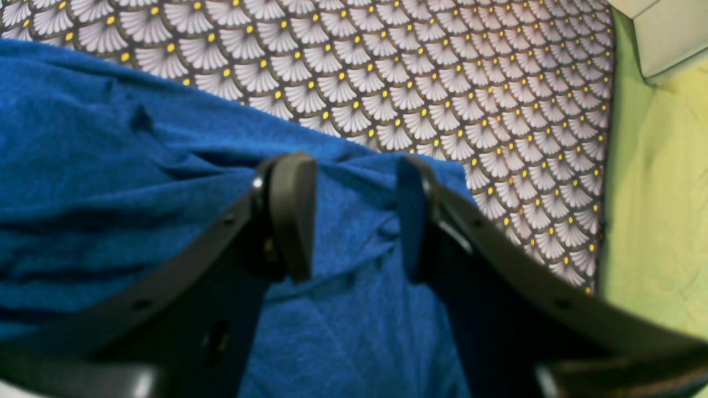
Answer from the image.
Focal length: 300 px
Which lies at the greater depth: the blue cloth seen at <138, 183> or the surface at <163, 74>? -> the surface at <163, 74>
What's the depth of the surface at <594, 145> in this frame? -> about 12.4 inches
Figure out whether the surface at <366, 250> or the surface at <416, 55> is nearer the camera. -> the surface at <366, 250>
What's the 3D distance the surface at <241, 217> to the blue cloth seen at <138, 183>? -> about 4.8 inches
